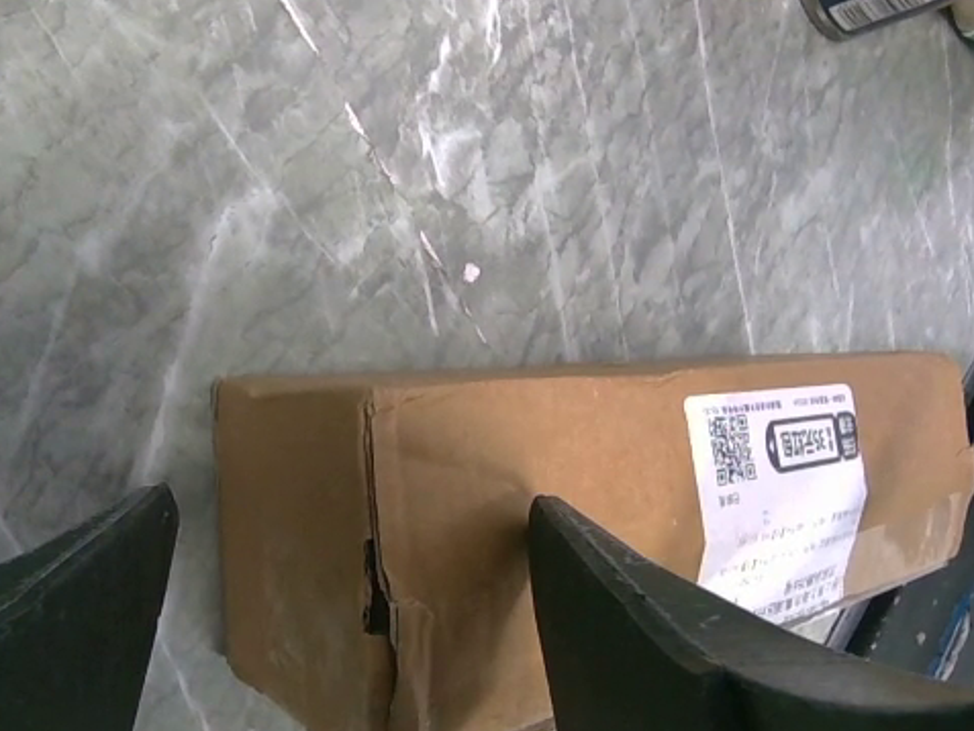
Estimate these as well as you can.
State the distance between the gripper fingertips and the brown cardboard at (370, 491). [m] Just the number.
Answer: 0.014
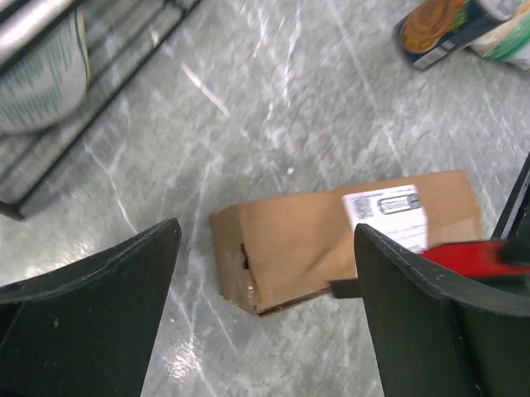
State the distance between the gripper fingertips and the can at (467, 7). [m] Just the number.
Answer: 0.348
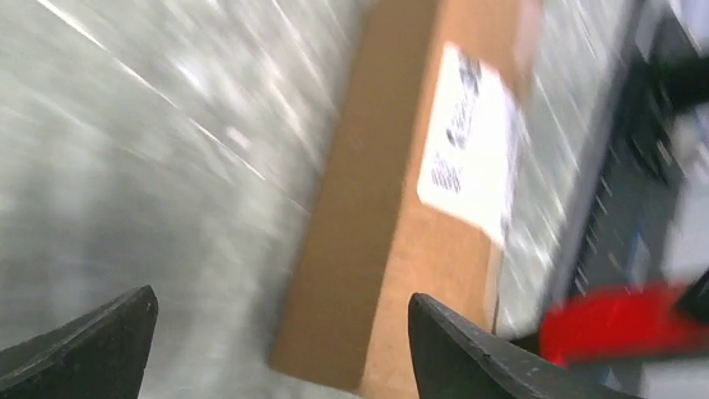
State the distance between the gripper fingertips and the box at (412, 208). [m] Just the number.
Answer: 0.084
